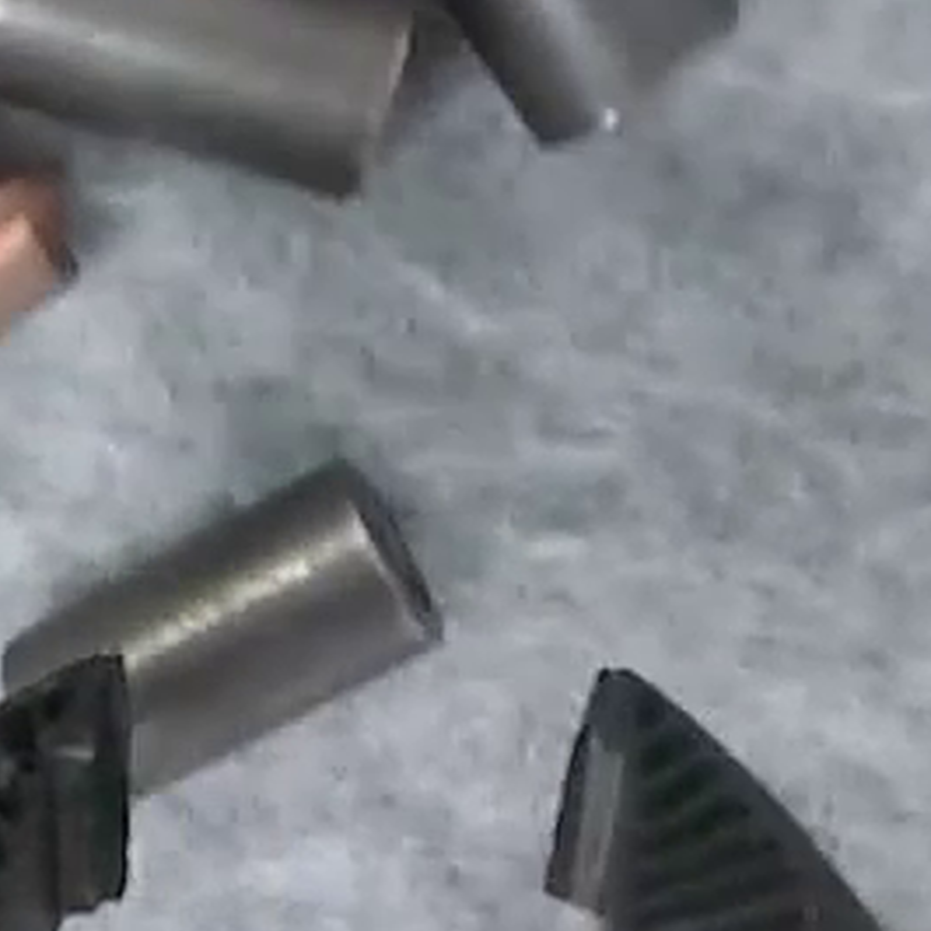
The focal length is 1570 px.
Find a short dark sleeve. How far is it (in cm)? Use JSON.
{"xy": [236, 628], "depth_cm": 12.7}
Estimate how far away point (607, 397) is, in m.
0.137
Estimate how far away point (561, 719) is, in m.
0.146
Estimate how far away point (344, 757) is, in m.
0.148
